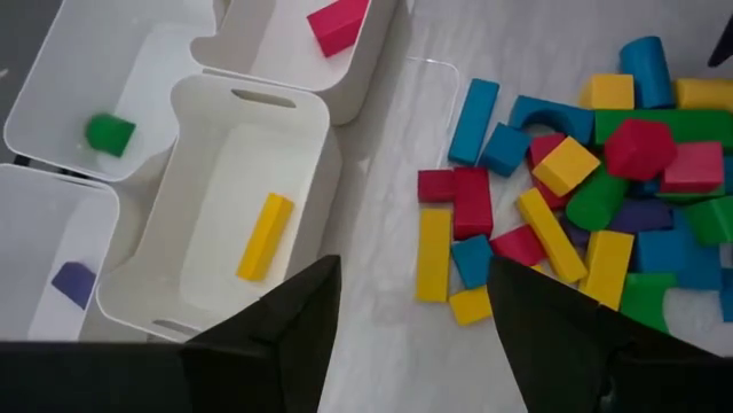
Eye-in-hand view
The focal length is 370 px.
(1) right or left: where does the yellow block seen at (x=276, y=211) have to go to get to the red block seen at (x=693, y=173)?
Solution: right
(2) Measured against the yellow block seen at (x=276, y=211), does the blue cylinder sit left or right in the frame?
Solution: right
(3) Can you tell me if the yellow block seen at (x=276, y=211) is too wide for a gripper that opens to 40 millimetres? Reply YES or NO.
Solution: NO.
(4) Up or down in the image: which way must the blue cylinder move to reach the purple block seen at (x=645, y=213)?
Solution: down
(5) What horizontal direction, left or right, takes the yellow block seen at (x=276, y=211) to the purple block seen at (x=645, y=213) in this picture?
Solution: right
